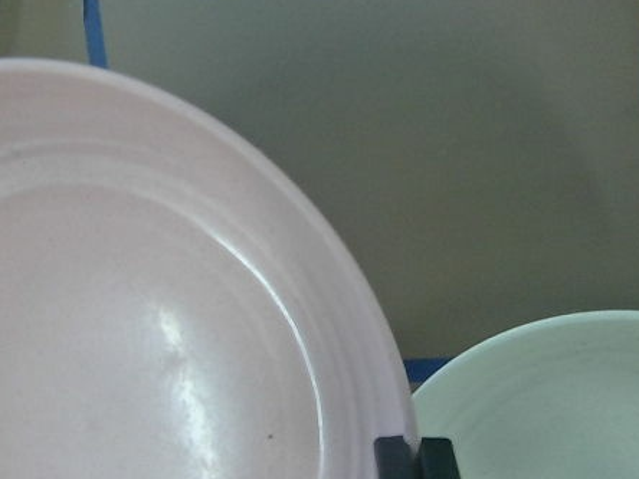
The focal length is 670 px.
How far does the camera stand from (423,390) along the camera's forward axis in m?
0.245

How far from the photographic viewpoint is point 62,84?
21.2 centimetres

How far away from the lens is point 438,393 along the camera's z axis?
24.8 centimetres

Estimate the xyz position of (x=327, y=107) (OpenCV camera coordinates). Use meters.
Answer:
(0.003, -0.056, 0.282)

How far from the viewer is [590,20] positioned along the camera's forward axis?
240 mm

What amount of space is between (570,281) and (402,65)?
10.8 centimetres

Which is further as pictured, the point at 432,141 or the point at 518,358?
the point at 432,141

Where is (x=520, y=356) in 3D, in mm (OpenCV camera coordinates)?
(72, 42, 235)

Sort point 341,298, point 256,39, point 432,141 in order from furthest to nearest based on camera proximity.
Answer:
point 256,39 > point 432,141 > point 341,298

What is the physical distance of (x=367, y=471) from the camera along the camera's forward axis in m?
0.210

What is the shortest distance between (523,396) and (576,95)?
115mm

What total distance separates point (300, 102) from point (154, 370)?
0.125m

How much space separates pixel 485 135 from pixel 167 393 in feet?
0.500

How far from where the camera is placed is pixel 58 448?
239 millimetres

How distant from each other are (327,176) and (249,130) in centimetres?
4.2

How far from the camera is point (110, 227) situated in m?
0.233

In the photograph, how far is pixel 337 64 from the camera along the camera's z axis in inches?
10.97

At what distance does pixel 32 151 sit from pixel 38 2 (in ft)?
0.471

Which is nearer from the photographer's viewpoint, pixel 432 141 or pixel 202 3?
pixel 432 141

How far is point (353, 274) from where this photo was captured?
0.643 feet

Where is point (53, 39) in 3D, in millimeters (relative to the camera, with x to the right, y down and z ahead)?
(-128, -97, 332)

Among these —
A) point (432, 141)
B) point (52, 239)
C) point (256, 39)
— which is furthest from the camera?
point (256, 39)

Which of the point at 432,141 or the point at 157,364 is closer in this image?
the point at 157,364
